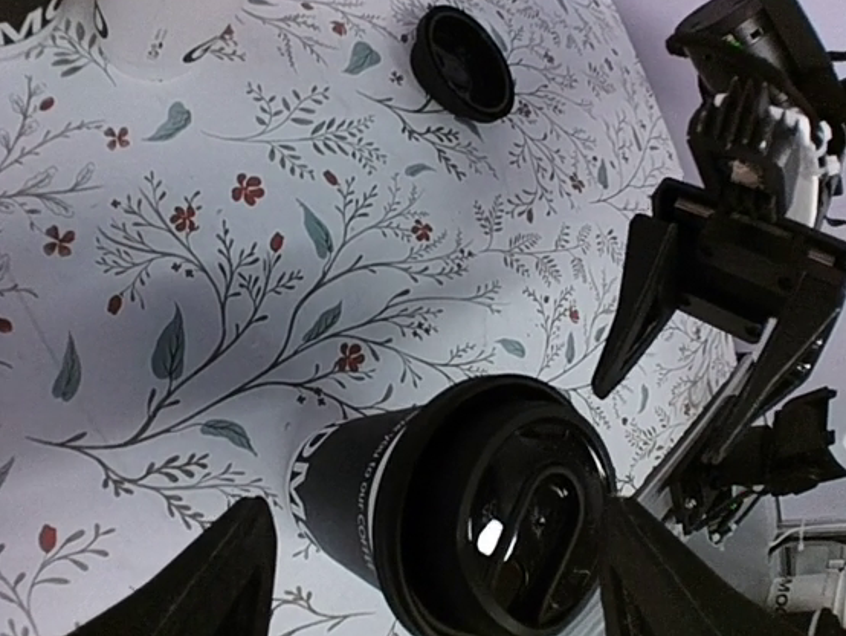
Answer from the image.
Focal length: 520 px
So is the black lid at 458,55 closer to the fingertips, or the cup at 9,14?
Nearer: the cup
